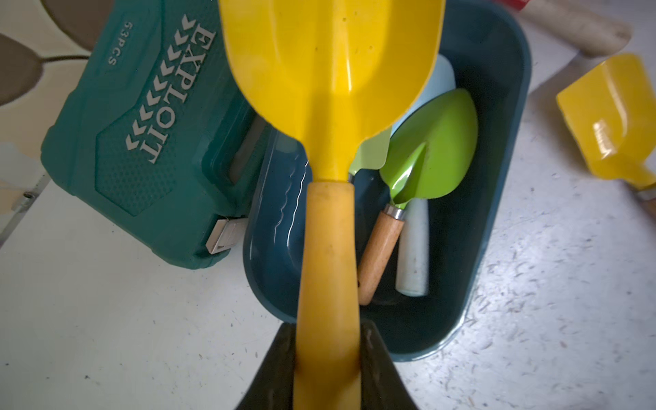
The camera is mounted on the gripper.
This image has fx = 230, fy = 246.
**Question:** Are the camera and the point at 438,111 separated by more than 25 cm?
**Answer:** no

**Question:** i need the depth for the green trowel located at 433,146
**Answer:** about 19 cm

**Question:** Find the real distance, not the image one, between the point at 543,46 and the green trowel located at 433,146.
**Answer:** about 15 cm

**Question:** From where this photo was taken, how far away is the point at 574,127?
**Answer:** about 19 cm

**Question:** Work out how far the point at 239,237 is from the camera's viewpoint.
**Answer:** about 24 cm

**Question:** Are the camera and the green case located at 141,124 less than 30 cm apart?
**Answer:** yes

